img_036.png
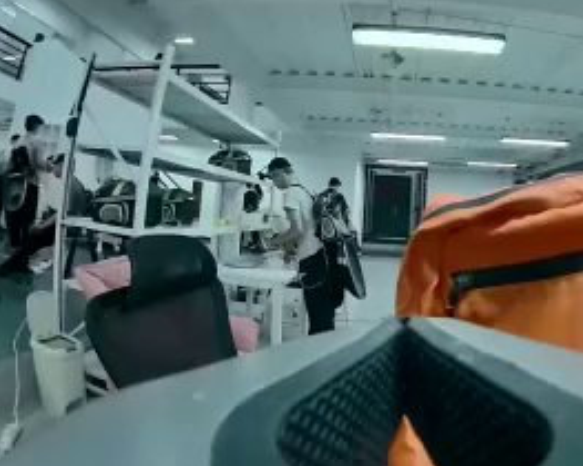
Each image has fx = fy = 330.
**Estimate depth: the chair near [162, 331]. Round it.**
approximately 1.0 m

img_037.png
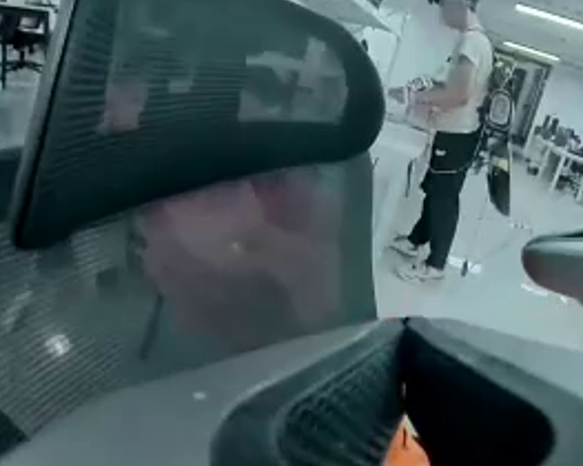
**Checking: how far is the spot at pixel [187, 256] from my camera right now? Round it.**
approximately 0.3 m

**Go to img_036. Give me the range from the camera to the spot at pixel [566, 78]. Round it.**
approximately 2.7 m

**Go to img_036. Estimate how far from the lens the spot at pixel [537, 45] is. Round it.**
approximately 2.2 m

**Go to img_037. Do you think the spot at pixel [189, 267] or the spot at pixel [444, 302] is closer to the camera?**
the spot at pixel [189, 267]

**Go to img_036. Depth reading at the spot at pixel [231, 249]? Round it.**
approximately 3.7 m

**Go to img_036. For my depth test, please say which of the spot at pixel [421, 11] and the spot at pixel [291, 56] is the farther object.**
the spot at pixel [291, 56]

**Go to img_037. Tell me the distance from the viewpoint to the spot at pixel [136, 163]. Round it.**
approximately 0.2 m

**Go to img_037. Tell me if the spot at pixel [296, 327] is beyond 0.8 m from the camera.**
no

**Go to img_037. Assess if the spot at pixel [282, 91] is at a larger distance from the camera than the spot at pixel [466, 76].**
no

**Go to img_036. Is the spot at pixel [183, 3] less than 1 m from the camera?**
no

